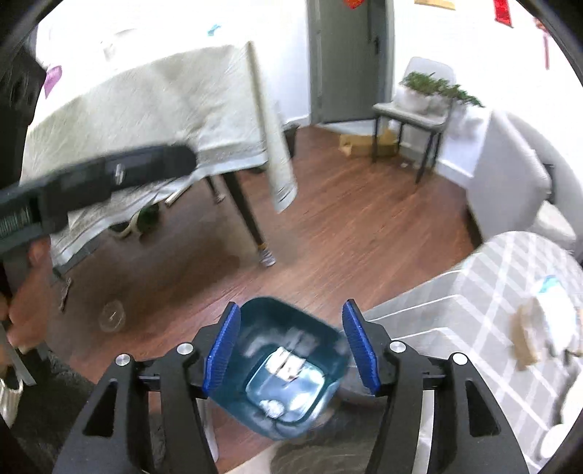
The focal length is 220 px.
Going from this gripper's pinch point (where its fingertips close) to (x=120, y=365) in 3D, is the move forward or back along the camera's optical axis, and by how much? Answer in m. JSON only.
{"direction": "back", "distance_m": 0.074}

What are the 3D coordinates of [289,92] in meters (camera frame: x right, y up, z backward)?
(-0.008, 1.407, -1.700)

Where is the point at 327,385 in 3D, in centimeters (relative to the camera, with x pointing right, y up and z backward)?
(10.0, -37.7, -51.3)

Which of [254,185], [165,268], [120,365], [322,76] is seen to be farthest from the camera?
[322,76]

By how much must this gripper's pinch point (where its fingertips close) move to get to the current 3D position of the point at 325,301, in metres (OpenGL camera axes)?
(0.114, -0.147, -0.589)

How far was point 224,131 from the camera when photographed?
391 millimetres

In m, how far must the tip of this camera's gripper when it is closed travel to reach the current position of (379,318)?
0.175

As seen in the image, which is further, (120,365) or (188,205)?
(188,205)

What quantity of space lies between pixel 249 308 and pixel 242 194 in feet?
1.148

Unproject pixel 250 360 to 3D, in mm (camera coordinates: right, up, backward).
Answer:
(-111, -312, -550)

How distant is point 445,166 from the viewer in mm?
1239

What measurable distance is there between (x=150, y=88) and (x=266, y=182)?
3.313ft

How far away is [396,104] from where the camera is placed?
3.440ft

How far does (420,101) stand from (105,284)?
188.4cm

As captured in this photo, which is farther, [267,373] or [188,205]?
[188,205]

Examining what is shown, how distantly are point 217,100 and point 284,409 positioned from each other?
72.2cm

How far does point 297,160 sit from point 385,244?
2.908 feet

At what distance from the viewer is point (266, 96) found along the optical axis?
15.46 inches

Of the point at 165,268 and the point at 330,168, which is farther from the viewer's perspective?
the point at 330,168

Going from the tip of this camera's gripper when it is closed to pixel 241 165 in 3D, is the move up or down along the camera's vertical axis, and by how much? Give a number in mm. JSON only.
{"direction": "up", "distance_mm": 207}

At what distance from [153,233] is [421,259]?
1.277 m

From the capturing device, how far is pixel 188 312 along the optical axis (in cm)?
70.6

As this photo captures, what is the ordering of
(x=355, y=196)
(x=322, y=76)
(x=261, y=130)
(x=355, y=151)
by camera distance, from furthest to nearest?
(x=322, y=76)
(x=355, y=151)
(x=355, y=196)
(x=261, y=130)

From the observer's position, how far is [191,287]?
2.557 feet

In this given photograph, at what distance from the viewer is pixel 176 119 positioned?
1.073 ft

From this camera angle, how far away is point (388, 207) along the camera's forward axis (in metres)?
1.043

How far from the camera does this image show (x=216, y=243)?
93.2 cm
